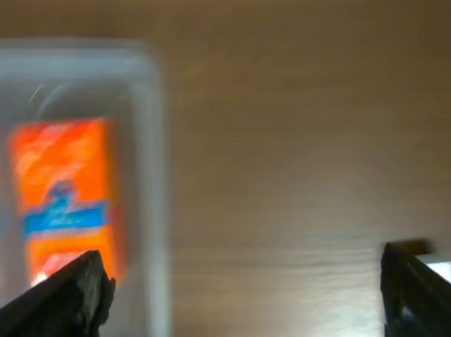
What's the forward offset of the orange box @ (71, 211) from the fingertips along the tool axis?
~159 mm
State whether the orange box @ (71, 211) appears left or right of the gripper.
left
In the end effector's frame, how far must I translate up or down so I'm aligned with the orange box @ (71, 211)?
down: 97 mm
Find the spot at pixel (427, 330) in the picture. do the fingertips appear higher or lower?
higher
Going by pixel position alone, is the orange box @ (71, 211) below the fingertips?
no
